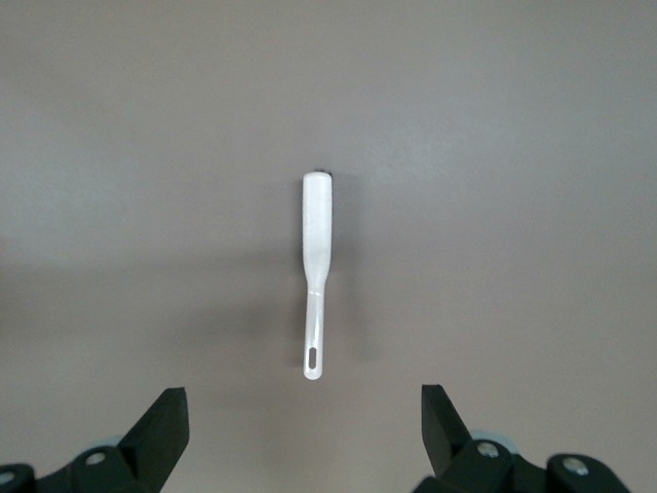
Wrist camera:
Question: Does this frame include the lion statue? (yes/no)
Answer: No.

